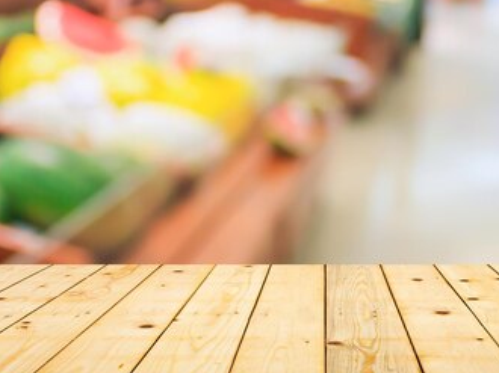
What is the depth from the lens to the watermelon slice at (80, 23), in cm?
294.6
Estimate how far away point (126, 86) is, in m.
2.701
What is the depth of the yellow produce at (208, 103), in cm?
291.6
